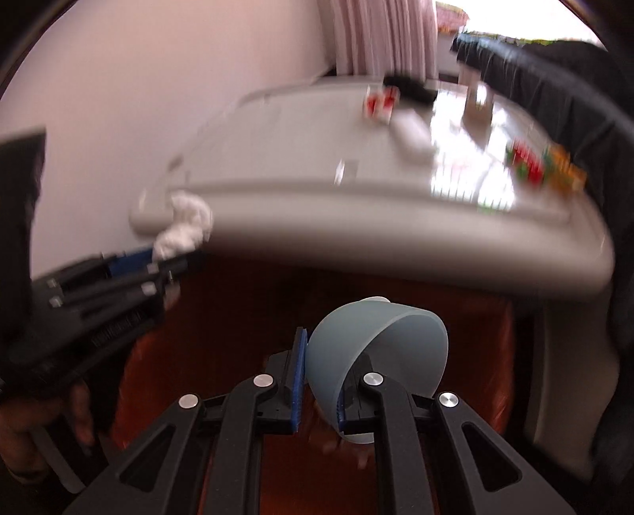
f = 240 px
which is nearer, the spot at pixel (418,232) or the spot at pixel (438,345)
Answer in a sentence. Between the spot at pixel (438,345) and the spot at pixel (418,232), the nearer to the camera turns out to be the spot at pixel (438,345).
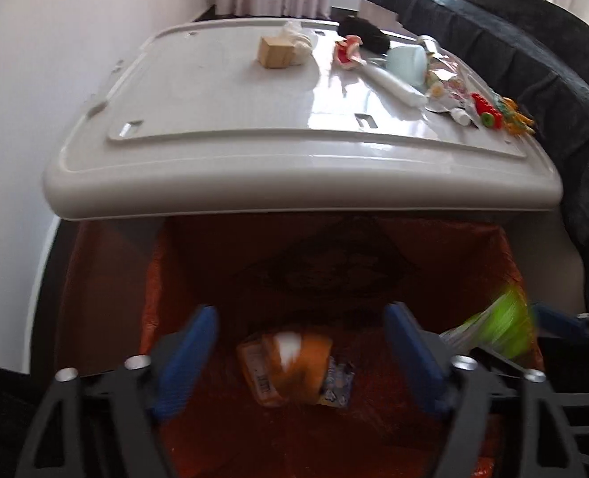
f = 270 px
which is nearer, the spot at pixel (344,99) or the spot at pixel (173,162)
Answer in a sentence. Between the spot at pixel (173,162) and the spot at pixel (344,99), the nearer to the camera turns out to be the spot at pixel (173,162).
